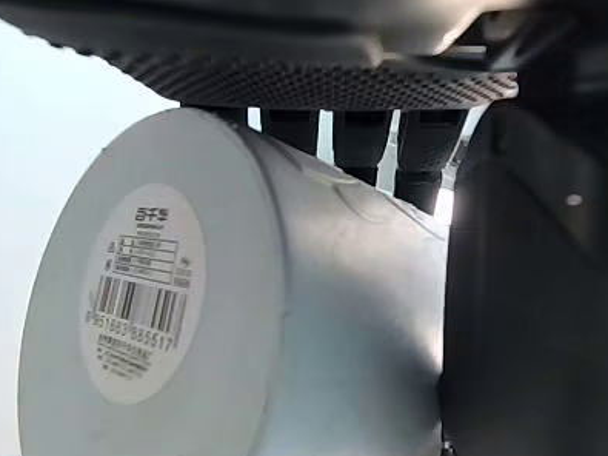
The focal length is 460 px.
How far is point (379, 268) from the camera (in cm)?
6.8
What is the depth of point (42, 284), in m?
0.089
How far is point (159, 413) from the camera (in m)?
0.061
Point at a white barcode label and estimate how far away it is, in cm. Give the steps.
Position in the image: (143, 288)
Edges: (133, 402), (153, 185)
Apparent size = √((153 - 133)² + (402 - 185)²) = 218 px
True size ≈ 3.3 cm
Distance from the camera = focal length · true size / apparent size = 460 · 3.3 / 218 = 7.0 cm
